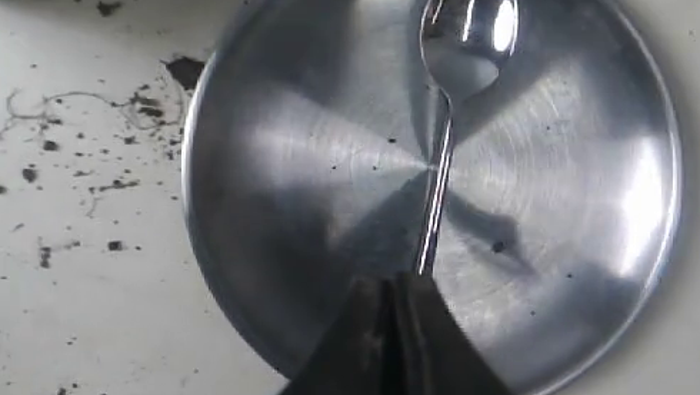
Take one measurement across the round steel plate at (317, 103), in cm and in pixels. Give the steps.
True size ≈ 19.8 cm
Edge pixels: (189, 131), (679, 181)
Size in the image = sqrt((679 - 189)^2 + (181 - 131)^2) = 493 px
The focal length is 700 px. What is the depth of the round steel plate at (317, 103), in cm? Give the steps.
Distance = focal length * true size / size in the image = 700 * 19.8 / 493 = 28.1 cm
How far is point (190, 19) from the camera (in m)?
0.302
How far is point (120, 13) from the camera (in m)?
0.303
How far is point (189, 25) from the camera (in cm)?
30.2
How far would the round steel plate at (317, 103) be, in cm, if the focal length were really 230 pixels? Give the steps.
Distance = focal length * true size / size in the image = 230 * 19.8 / 493 = 9.2 cm
